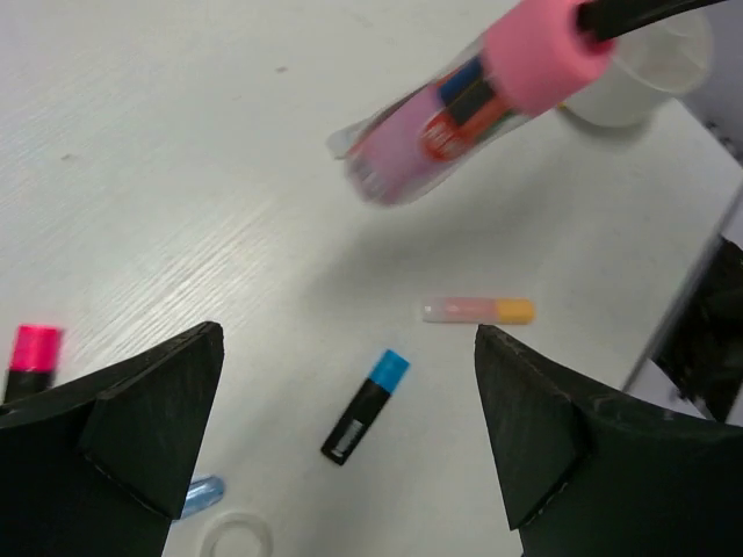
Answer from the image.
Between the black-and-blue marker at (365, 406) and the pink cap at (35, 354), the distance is 253 mm.
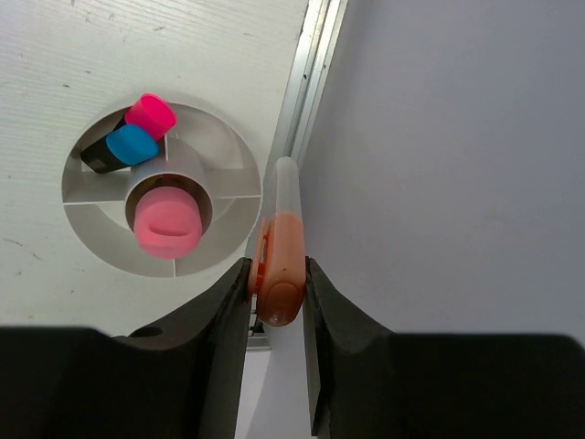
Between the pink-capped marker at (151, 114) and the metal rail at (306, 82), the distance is 208 mm.
